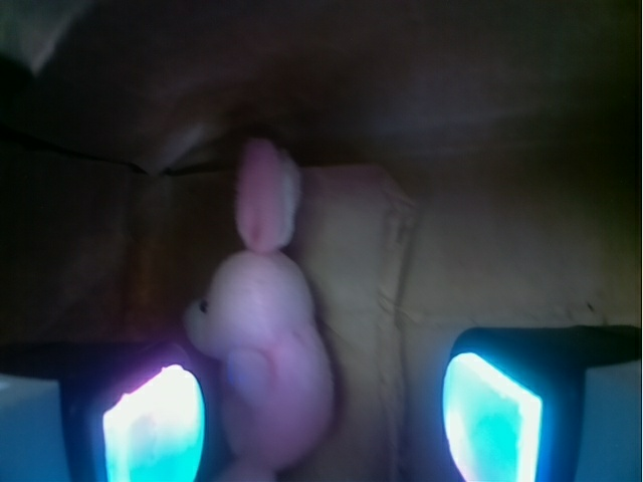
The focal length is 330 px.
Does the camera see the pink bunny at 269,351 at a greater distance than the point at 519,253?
No.

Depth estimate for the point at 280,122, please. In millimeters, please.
113

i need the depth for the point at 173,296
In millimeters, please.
125

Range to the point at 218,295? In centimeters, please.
9.5

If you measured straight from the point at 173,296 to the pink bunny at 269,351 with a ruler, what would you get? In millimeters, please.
53

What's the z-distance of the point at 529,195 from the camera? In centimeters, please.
11.5

